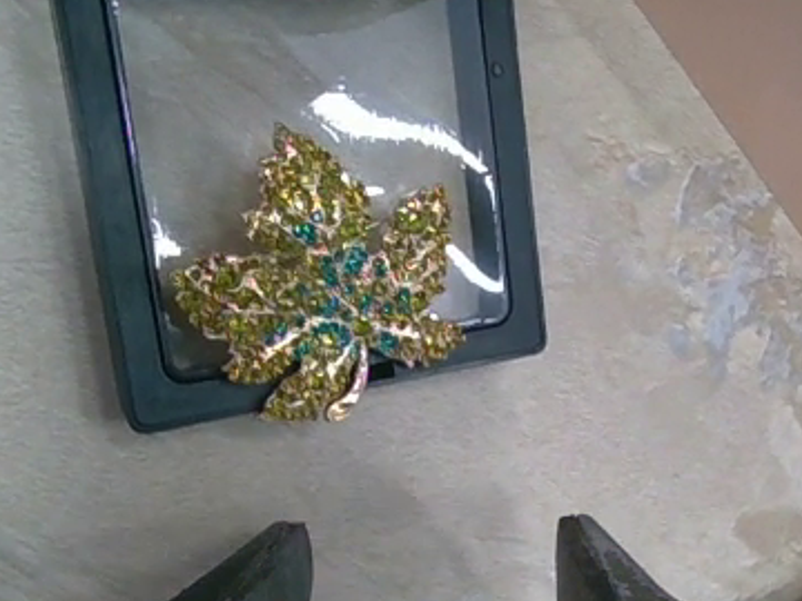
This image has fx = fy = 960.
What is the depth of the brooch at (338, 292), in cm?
15.2
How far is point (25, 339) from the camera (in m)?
0.14
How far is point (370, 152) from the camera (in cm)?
15.4
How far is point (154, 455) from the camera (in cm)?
14.6
